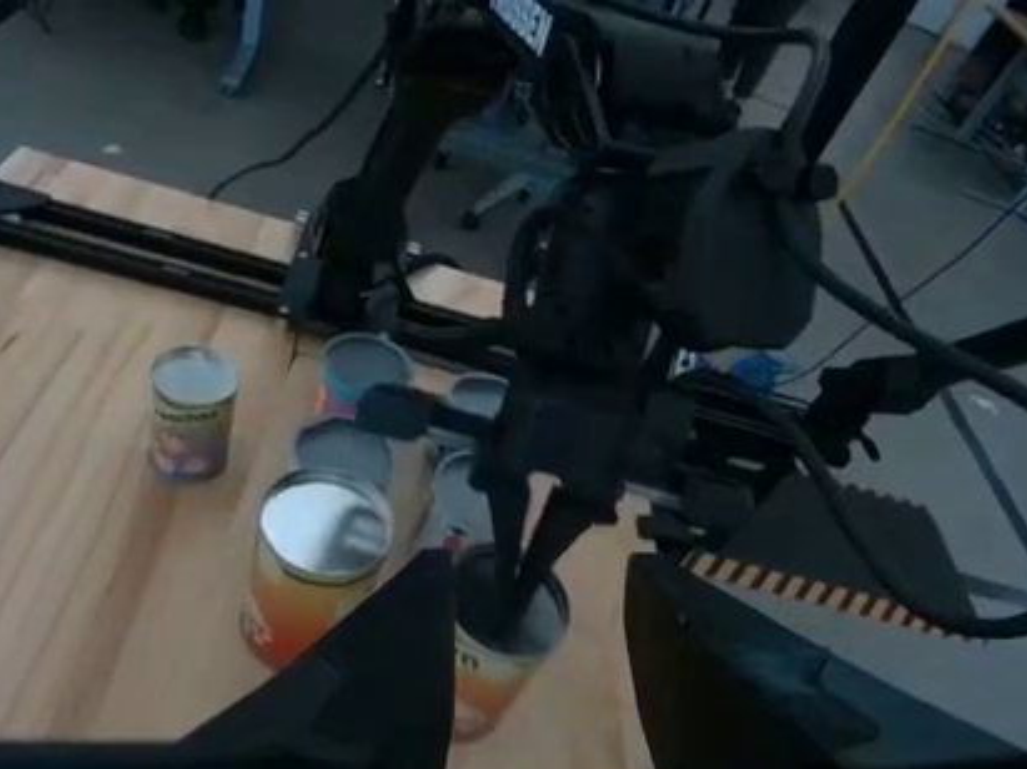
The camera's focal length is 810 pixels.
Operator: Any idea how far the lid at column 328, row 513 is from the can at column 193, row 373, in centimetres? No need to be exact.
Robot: 30 cm
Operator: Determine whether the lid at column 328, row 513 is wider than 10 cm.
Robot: no
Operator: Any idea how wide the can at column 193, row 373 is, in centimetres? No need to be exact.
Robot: 6 cm
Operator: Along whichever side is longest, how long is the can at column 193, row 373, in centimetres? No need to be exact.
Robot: 11 cm
